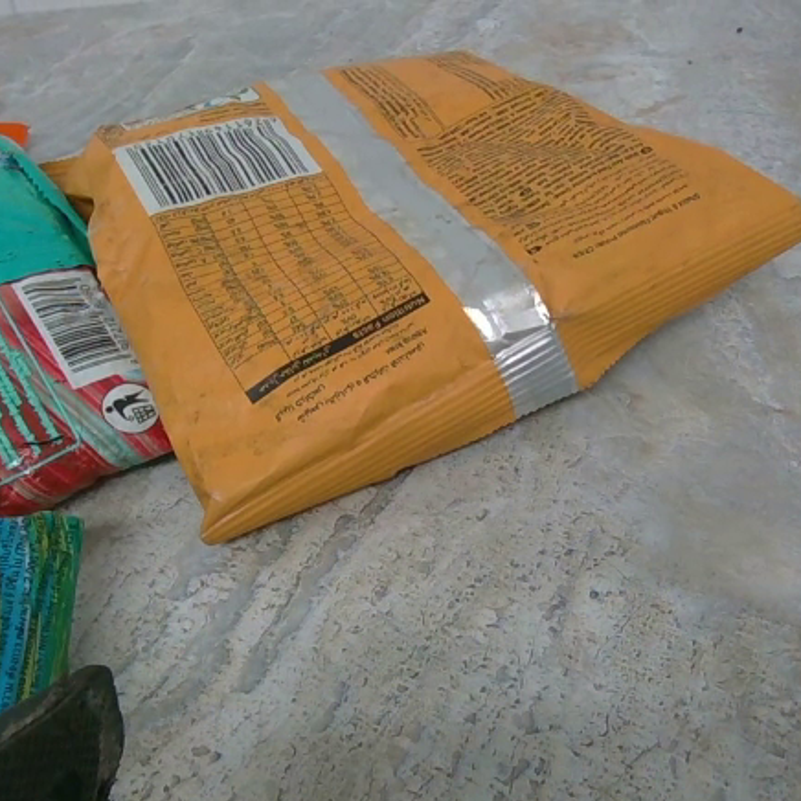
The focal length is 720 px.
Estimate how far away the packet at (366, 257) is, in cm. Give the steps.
Actual size ~ 14.4 cm
Edge pixels: (135, 345), (680, 139)
Apparent size = sqrt((680 - 135)**2 + (345 - 139)**2) = 583 px
Depth = focal length * actual size / apparent size = 720 * 14.4 / 583 = 17.8 cm
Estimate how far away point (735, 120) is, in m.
0.279
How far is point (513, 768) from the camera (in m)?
0.123
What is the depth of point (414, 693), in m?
0.133
